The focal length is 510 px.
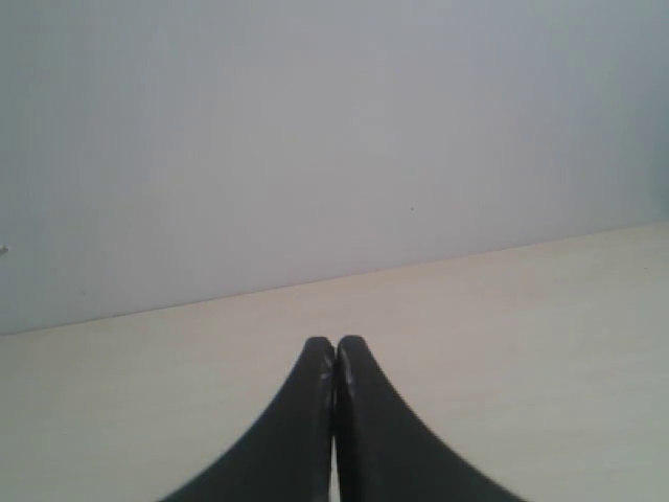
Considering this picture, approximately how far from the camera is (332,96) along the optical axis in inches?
23.23

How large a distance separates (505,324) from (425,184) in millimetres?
197

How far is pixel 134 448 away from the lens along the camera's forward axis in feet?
1.49

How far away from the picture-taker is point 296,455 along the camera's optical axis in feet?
0.24

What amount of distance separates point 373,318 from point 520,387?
0.19 metres

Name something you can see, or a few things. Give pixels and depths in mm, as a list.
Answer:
- grey wall (315,124): 604 mm

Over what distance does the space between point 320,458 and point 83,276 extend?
68.8 centimetres

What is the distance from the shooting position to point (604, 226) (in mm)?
667

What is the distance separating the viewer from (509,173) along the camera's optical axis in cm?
63.3

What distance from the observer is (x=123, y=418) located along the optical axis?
493 millimetres

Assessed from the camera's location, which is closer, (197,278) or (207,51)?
(207,51)

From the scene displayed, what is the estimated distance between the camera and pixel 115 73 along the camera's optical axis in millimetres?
578

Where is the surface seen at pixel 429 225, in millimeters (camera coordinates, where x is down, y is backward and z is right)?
(-5, -661, 124)

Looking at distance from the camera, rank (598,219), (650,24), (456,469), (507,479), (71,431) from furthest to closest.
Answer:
(598,219)
(650,24)
(71,431)
(507,479)
(456,469)

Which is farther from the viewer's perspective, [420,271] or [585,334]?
[420,271]

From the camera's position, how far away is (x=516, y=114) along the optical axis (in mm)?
602

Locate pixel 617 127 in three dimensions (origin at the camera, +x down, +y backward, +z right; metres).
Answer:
(-0.120, -0.611, 0.334)

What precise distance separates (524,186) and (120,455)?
0.52 meters
